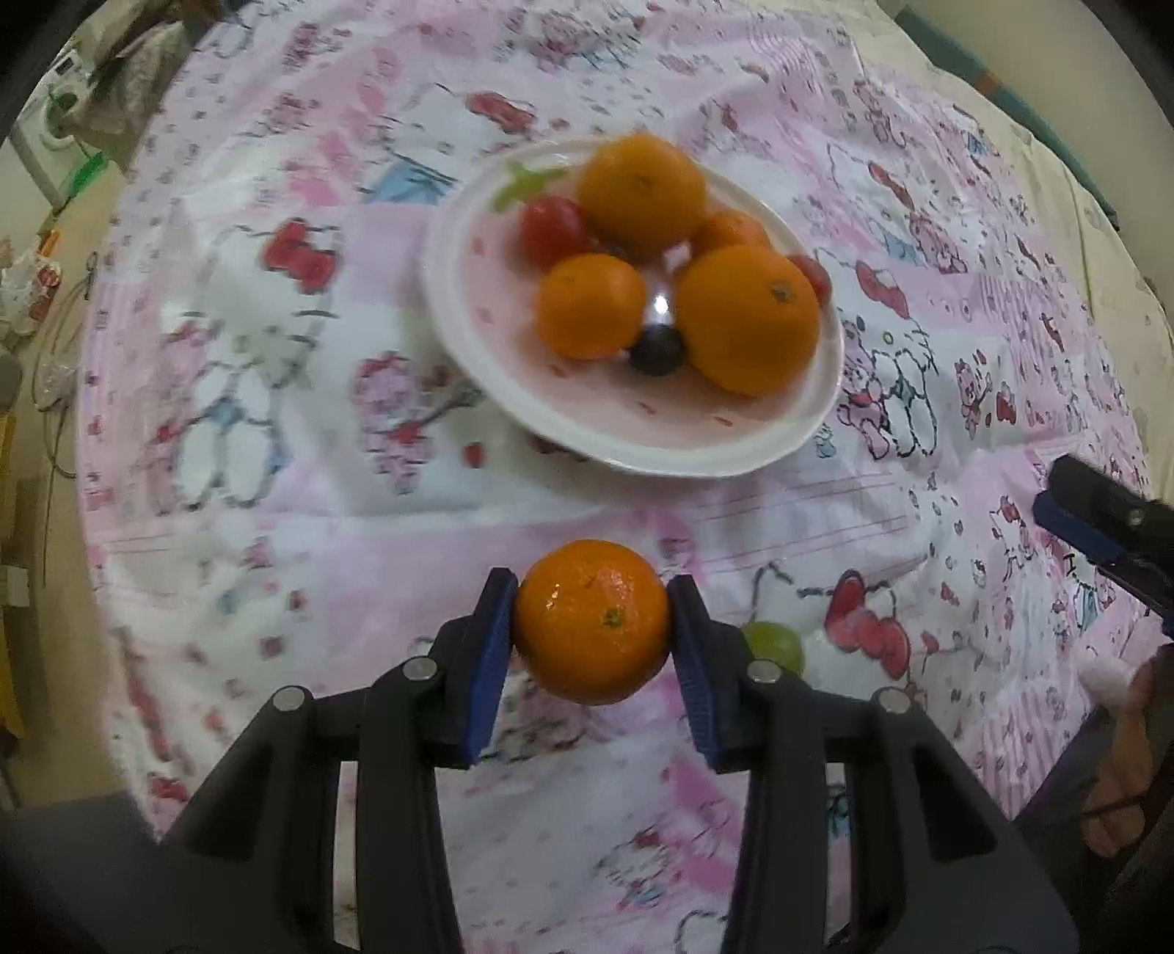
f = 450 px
Find the true width of the small orange at column 593, row 604. Measure in inches. Just the number.

1.5

Say which is more distant from the camera: the plate or the small orange at column 593, row 604.

plate

